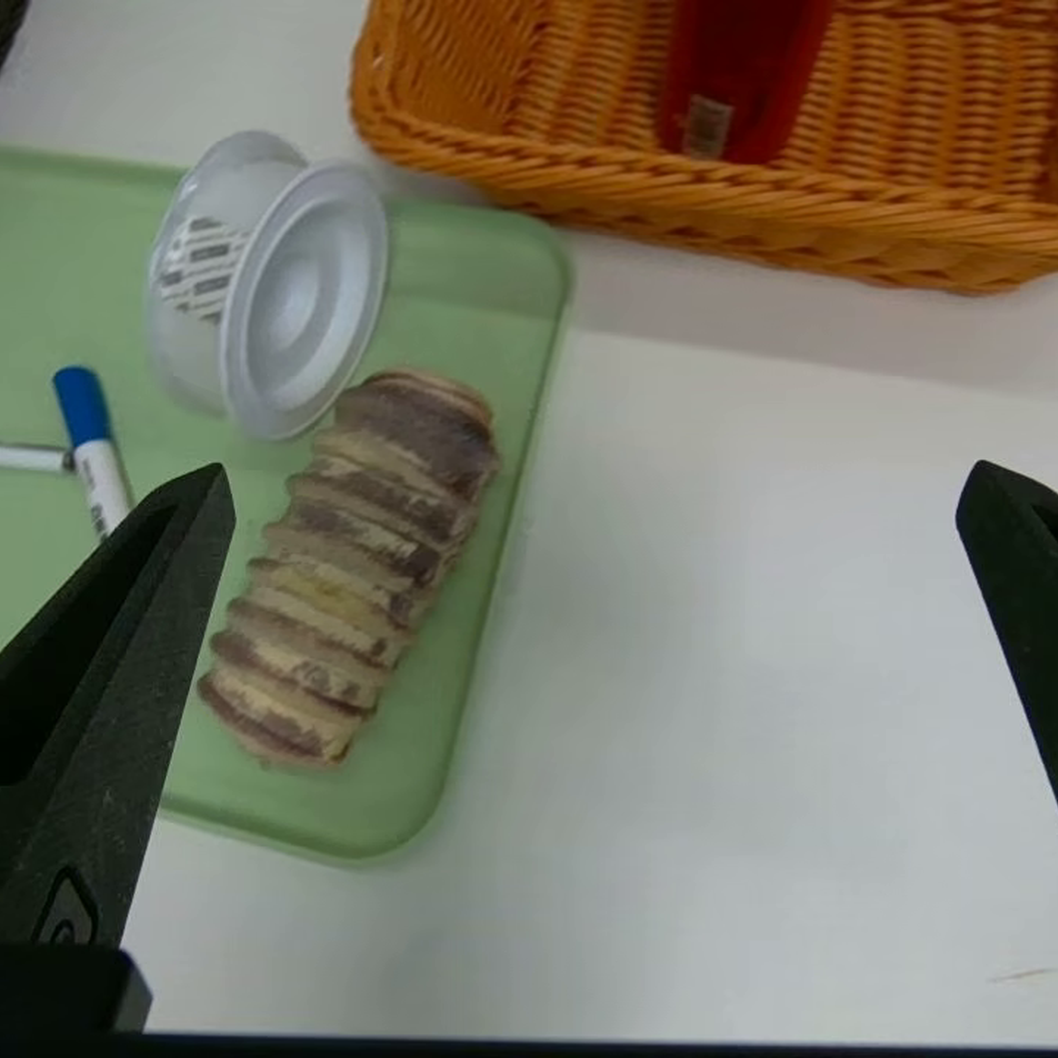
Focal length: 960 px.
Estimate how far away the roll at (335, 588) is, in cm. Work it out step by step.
Real size ≈ 15.1 cm
Endpoints: (246, 750), (451, 381)
Apparent size = √((451 - 246)² + (750 - 381)²) = 422 px
Depth = focal length · real size / apparent size = 960 · 15.1 / 422 = 34.4 cm
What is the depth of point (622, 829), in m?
0.336
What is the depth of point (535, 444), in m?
0.381
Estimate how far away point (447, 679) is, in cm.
35.7
